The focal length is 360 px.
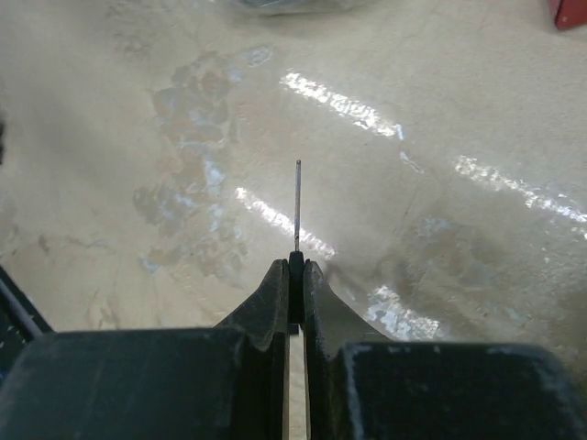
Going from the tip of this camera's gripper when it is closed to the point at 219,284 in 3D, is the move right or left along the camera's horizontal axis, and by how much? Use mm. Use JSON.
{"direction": "left", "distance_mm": 59}

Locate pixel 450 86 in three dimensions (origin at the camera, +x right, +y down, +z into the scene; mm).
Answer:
(80, -74, 191)

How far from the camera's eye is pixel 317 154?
228mm

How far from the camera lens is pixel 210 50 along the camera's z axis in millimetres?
265

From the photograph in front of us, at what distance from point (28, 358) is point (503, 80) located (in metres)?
0.212

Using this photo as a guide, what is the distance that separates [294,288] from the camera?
12.6cm

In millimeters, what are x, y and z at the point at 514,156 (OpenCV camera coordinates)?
(107, -35, 179)

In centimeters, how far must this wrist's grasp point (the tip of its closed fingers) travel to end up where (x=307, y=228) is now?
8.5

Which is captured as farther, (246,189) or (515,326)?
(246,189)

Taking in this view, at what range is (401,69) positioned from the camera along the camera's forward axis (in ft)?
0.665

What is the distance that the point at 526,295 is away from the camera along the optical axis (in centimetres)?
17.8

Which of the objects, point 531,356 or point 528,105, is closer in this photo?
point 531,356

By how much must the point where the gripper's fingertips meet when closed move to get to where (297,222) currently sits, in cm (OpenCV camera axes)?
(-0.1, -2.0, 8.5)

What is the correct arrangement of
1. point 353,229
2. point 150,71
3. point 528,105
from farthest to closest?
1. point 150,71
2. point 353,229
3. point 528,105

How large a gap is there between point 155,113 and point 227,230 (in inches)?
4.70

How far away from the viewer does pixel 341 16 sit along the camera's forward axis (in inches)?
8.57

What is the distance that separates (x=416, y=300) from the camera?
203 millimetres

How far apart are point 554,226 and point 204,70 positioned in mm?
246

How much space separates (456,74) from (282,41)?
0.371 ft

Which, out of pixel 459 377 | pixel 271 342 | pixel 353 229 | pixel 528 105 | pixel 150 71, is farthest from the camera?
pixel 150 71

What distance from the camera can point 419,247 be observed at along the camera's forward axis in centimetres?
20.1

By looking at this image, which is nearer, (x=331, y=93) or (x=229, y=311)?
(x=331, y=93)

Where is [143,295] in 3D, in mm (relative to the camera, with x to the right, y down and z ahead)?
(-134, 60, 306)

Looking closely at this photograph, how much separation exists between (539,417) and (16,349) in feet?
1.691

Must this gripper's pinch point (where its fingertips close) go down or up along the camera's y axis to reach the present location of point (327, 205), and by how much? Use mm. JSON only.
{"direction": "up", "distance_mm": 30}

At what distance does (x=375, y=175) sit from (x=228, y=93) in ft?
0.410

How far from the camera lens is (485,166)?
185 millimetres
